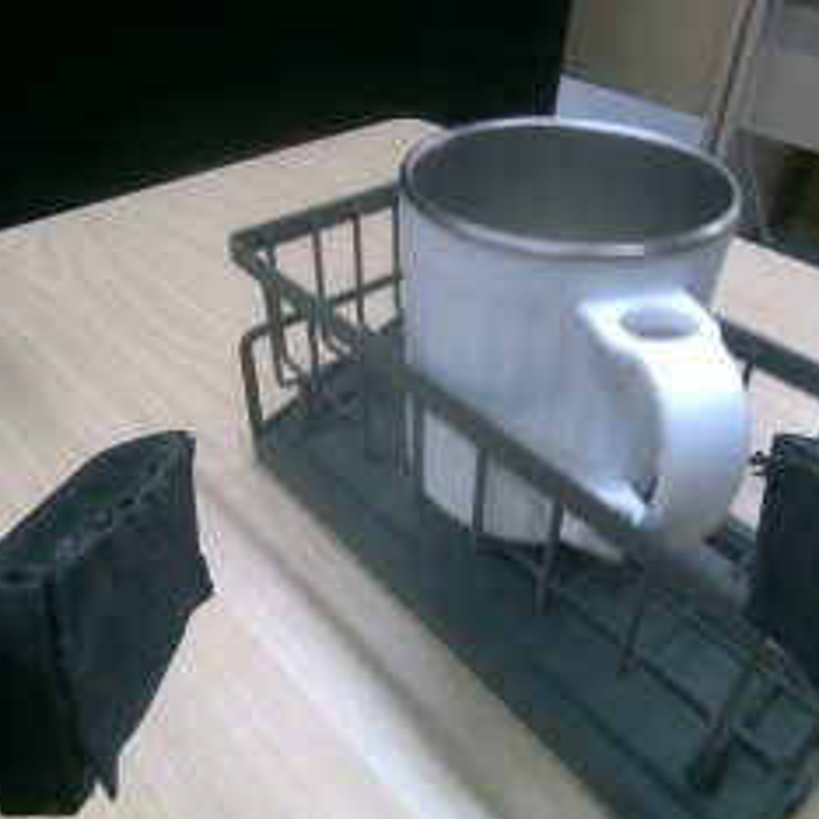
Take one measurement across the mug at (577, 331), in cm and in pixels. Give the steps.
Actual size ~ 8.0 cm
Edges: (405, 337), (717, 327)
Apparent size = sqrt((717 - 405)**2 + (337 - 327)**2) = 312 px
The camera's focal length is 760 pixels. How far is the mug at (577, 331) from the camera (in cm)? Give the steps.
Distance = focal length * actual size / apparent size = 760 * 8.0 / 312 = 19.5 cm
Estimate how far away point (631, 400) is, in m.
0.187
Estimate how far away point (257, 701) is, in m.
0.243
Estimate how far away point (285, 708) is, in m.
0.242
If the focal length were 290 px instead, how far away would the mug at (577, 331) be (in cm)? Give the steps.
Distance = focal length * actual size / apparent size = 290 * 8.0 / 312 = 7.4 cm
